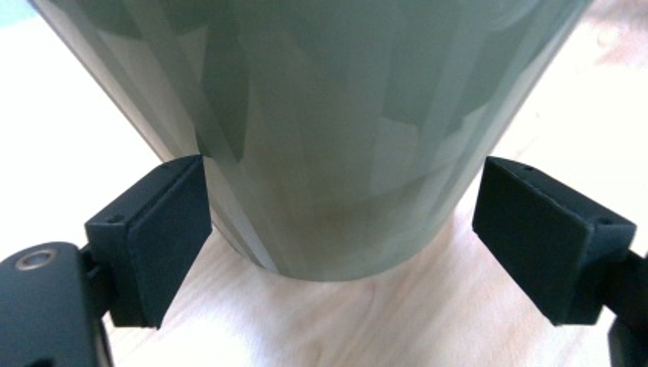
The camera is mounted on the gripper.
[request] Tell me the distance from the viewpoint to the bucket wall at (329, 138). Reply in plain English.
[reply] I'd say 87 mm.
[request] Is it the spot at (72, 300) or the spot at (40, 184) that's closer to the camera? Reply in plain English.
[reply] The spot at (72, 300).
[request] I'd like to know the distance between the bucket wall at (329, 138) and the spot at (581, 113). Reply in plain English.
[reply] Roughly 247 mm.
